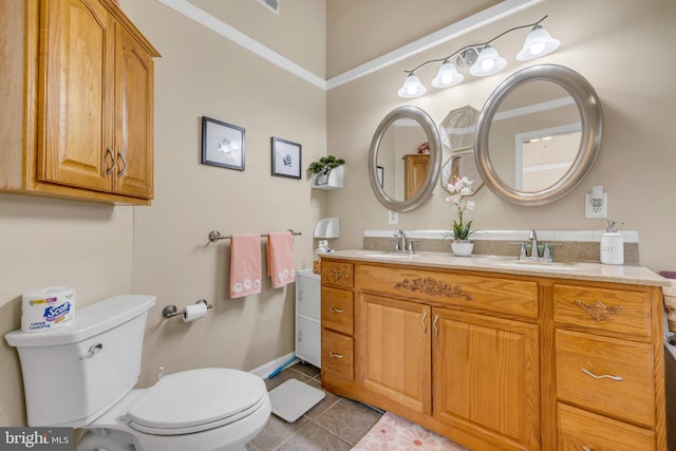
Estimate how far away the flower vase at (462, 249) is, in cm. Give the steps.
Opposite edges: (451, 248), (473, 248)
Physical span ≈ 14.8 cm
Span in the image = 473 - 451 = 22 px
Focal length ≈ 270 px
Depth = focal length * physical span / span in the image = 270 * 14.8 / 22 = 181.6 cm
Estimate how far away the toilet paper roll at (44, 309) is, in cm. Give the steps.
Opposite edges: (21, 309), (75, 309)
Physical span ≈ 18.6 cm
Span in the image = 75 - 21 = 54 px
Depth = focal length * physical span / span in the image = 270 * 18.6 / 54 = 93.0 cm
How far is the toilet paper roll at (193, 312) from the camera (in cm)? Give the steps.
Opposite edges: (182, 317), (209, 305)
Physical span ≈ 18.0 cm
Span in the image = sqrt((209 - 182)^2 + (317 - 305)^2) = 30 px
Depth = focal length * physical span / span in the image = 270 * 18.0 / 30 = 162.0 cm
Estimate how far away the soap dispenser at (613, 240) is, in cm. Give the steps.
Opposite edges: (611, 220), (612, 265)
Physical span ≈ 22.0 cm
Span in the image = sqrt((612 - 611)^2 + (265 - 220)^2) = 45 px
Depth = focal length * physical span / span in the image = 270 * 22.0 / 45 = 132.0 cm
